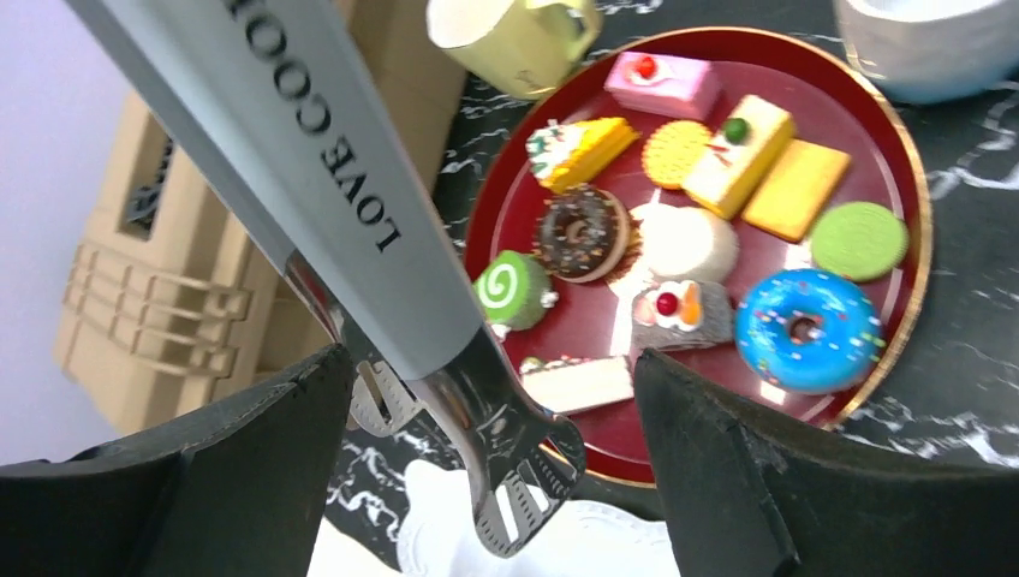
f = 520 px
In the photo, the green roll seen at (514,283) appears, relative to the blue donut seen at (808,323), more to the left.
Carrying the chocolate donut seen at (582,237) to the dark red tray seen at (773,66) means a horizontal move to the right in the frame.
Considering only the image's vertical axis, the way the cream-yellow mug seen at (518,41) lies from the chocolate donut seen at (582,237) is up.
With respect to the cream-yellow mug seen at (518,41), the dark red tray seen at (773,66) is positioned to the right in the frame.
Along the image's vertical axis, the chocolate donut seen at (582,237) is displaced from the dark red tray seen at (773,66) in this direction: down.
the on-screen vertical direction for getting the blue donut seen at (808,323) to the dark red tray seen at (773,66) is up
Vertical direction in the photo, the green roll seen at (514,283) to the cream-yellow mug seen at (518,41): up.
